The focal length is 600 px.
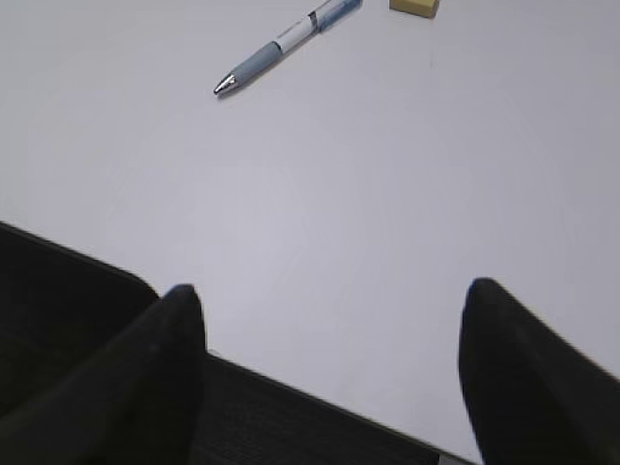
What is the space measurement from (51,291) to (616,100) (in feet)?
3.447

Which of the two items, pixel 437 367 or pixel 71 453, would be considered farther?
pixel 437 367

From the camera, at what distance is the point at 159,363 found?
9.4 cm

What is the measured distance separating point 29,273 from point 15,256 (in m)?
0.049

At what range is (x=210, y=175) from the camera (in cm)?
37.0

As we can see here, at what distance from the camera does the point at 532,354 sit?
0.290 feet

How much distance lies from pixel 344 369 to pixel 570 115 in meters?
0.223

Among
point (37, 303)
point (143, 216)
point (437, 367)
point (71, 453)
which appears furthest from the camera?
point (37, 303)

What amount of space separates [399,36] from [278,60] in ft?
0.286

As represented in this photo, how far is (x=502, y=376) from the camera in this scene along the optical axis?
9.7 cm

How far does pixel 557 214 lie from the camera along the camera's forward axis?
1.166ft

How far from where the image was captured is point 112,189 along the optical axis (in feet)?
1.204

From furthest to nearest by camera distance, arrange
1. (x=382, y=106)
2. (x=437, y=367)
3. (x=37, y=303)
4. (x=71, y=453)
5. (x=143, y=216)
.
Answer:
(x=37, y=303) > (x=382, y=106) > (x=143, y=216) > (x=437, y=367) > (x=71, y=453)

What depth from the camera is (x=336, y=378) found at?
12.58 inches

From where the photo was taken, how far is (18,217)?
1.184 feet

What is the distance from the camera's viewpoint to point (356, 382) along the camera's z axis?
319mm

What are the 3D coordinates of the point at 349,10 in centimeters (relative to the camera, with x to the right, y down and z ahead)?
(2.8, -15.9, 42.2)

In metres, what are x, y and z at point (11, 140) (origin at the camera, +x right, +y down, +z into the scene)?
(-0.184, -0.057, 0.382)

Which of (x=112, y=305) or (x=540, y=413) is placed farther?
(x=112, y=305)

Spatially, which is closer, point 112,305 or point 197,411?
point 197,411

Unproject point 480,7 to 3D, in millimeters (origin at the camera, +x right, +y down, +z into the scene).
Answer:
(123, -163, 423)

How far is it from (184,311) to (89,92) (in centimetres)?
33.1

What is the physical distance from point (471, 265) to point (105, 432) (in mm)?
293
